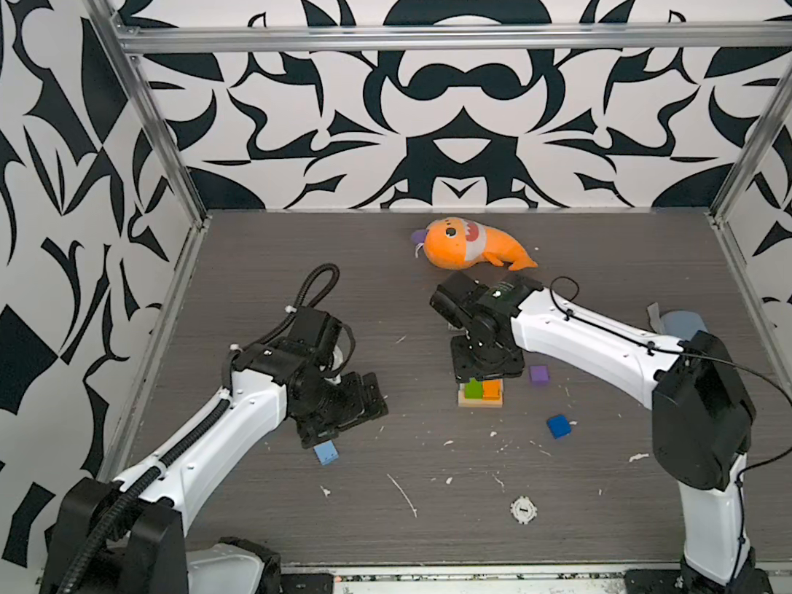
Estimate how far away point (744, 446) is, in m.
0.548
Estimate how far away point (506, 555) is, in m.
0.796
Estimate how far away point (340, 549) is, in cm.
80.6
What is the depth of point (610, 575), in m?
0.786
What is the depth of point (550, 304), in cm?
62.3
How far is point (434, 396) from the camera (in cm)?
95.0
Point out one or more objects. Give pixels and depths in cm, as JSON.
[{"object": "natural wood plank block", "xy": [464, 401], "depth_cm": 93.5}, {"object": "orange plush fish toy", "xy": [455, 250], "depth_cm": 106.5}, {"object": "blue wood cube", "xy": [559, 426], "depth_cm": 92.0}, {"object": "white gear shaped piece", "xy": [524, 510], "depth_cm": 83.1}]
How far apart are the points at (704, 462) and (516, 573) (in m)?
0.402
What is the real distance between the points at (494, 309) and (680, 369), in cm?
20.6
